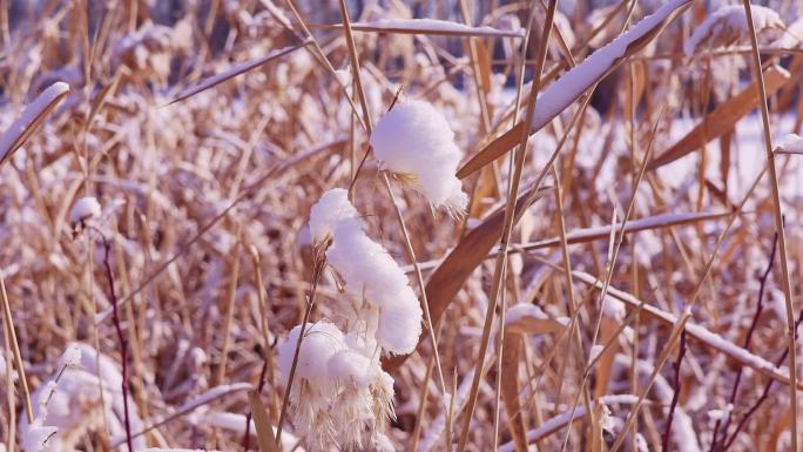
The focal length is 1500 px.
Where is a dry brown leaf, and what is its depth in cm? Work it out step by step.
Location: (465, 264)
Endpoints: (383, 365), (545, 187)
Span in the image = √((545 − 383)² + (365 − 187)²) = 241 px
Real span ≈ 21.4 cm
Depth = focal length × real span / span in the image = 1500 × 21.4 / 241 = 133.2 cm
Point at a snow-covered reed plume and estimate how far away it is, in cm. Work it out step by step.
Location: (353, 352)
Endpoints: (342, 446), (346, 193)
Span in the image = √((346 − 342)² + (446 − 193)²) = 253 px
Real span ≈ 17.8 cm
Depth = focal length × real span / span in the image = 1500 × 17.8 / 253 = 105.5 cm
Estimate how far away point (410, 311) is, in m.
1.02
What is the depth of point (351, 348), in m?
1.08
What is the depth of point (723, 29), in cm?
144.9
